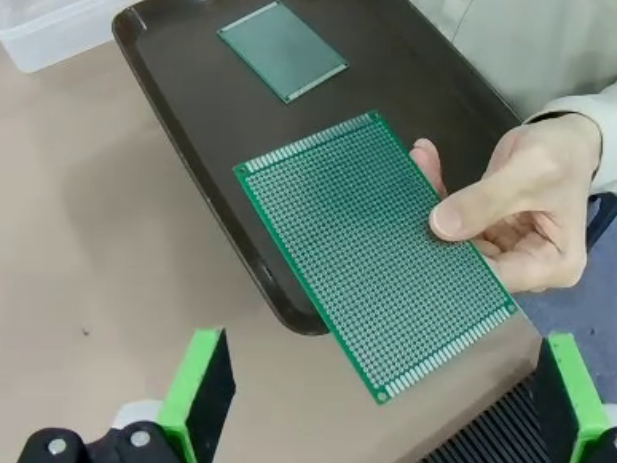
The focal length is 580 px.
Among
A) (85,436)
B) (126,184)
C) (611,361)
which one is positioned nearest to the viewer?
(85,436)

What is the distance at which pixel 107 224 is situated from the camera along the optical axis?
61.0 centimetres

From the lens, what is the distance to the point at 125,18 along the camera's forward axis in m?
0.543

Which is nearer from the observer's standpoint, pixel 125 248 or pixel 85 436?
pixel 85 436

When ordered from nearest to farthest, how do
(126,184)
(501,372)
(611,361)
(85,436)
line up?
(85,436)
(501,372)
(126,184)
(611,361)

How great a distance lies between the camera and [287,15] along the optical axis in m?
0.570

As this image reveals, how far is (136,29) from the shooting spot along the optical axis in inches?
21.68

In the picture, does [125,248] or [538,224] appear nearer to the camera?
[538,224]

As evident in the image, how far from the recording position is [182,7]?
566 mm

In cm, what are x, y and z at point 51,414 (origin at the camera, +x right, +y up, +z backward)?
(-26.1, -18.5, -51.8)

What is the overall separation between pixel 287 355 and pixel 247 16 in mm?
349

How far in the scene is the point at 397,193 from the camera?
11.38 inches

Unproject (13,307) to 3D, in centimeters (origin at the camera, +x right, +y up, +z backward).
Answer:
(-32.2, -8.6, -56.2)

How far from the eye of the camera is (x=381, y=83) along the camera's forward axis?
0.539 m

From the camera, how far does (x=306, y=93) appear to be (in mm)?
529

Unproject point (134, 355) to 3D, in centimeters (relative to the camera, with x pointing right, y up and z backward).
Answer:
(-17.6, -12.5, -55.2)

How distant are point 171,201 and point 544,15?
0.436 m

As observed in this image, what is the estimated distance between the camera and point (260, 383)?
1.800ft

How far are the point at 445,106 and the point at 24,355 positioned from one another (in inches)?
19.73

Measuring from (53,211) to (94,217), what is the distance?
2.11 inches

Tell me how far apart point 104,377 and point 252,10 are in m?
0.409
